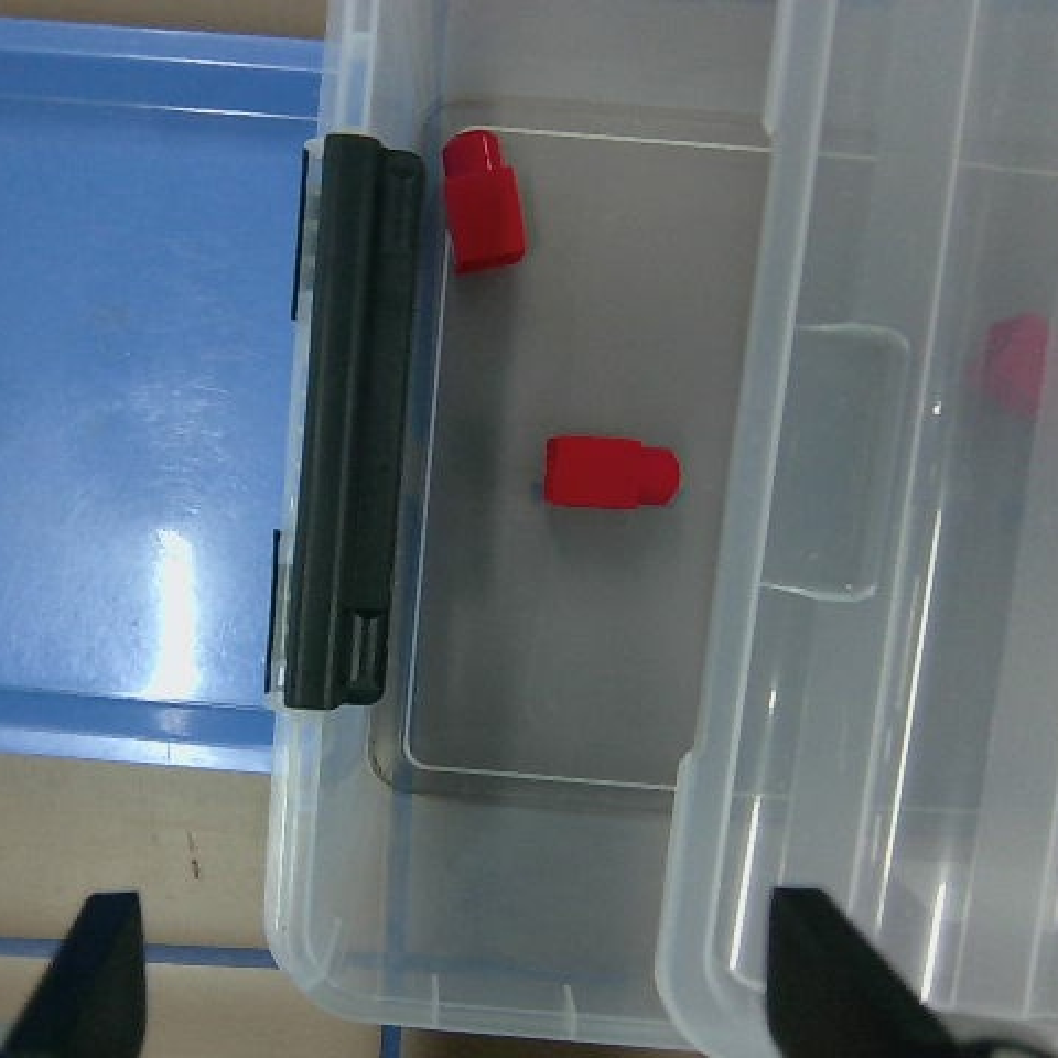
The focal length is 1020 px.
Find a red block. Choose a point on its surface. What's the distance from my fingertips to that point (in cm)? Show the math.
Where the fingertips would meet: at (461, 899), depth ≈ 16.0 cm
Red block: at (589, 472), depth ≈ 45.4 cm
Forward = object depth − fingertip depth = 45.4 − 16.0 = 29.4 cm
Right of the fingertips ≈ 7.9 cm
Down from the fingertips ≈ -8.3 cm
Distance = √(forward² + right² + down²) = √(29.4² + 7.9² + (-8.3)²) = 31.6 cm
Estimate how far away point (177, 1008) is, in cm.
51.0
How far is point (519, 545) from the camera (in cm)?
49.1
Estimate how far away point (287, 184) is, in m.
0.485
